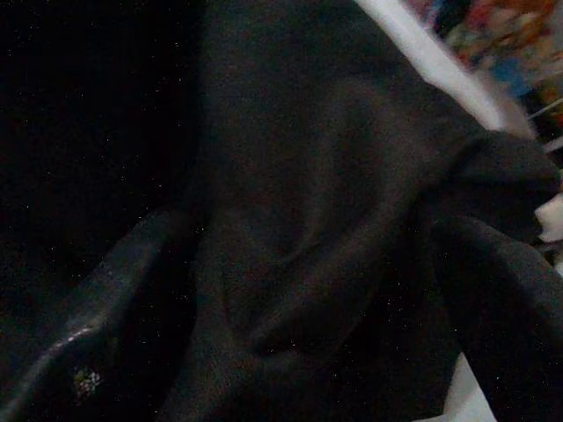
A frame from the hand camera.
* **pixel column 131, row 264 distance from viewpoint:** 6.6 centimetres.
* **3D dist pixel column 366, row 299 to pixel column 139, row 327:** 5.5 centimetres.
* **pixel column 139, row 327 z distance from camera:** 6.4 centimetres.
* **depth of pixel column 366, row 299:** 9.2 centimetres.
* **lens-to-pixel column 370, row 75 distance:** 10.4 centimetres.
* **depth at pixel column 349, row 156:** 9.6 centimetres.
